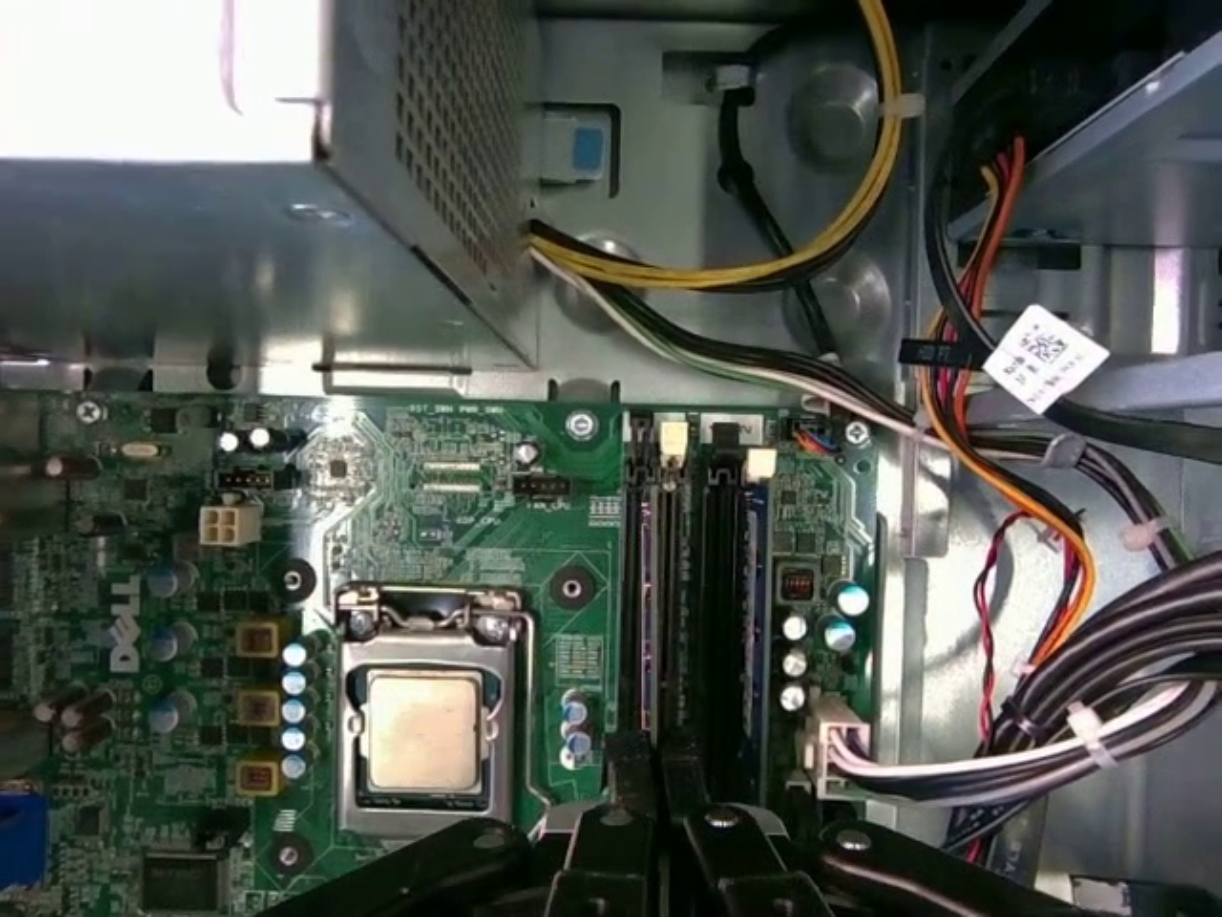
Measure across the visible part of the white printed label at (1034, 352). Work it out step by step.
True span ≈ 1.4 cm
Opposite edges: (1009, 332), (1076, 385)
Span in pixels = √((1076 − 1009)² + (385 − 332)²) = 85 px
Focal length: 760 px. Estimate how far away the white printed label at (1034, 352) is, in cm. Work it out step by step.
Distance from the camera = focal length × true span ÷ span in pixels = 760 × 1.4 ÷ 85 = 12.5 cm
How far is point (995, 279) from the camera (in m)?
0.203
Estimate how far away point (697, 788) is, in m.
0.123
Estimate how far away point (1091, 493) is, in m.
0.210
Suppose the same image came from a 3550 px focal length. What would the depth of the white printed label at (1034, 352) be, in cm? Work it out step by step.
Distance from the camera = focal length × true span ÷ span in pixels = 3550 × 1.4 ÷ 85 = 58.5 cm
